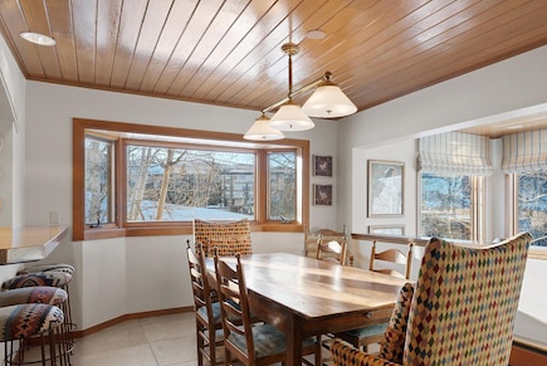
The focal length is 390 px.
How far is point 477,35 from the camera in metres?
2.57

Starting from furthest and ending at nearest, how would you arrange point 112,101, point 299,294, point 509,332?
1. point 112,101
2. point 299,294
3. point 509,332

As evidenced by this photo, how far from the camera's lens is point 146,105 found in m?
4.28

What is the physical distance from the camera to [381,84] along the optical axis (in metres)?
3.68

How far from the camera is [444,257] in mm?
1166

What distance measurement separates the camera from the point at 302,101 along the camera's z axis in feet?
14.3

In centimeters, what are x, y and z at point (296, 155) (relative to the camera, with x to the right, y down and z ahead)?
(31, -34, 503)

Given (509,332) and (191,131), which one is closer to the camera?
(509,332)

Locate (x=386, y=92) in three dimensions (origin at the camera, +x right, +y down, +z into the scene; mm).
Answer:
(1155, -908, 3897)

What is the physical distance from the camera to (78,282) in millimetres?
3820

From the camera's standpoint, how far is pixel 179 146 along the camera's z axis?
4.82m

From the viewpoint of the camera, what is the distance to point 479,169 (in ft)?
16.5

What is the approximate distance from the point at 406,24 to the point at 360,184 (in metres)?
2.48

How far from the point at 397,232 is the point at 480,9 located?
3087mm

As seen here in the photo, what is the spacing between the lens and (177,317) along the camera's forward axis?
4.30 meters

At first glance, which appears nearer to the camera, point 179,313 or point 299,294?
point 299,294

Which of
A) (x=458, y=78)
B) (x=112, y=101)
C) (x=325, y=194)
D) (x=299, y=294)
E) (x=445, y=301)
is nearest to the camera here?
(x=445, y=301)

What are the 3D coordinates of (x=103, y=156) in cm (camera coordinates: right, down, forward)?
(-178, -26, 439)

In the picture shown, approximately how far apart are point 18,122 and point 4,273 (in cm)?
124

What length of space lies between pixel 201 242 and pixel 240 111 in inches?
66.5

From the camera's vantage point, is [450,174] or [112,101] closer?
[112,101]

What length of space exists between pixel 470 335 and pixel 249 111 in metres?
3.84

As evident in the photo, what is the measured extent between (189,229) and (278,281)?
2.42m
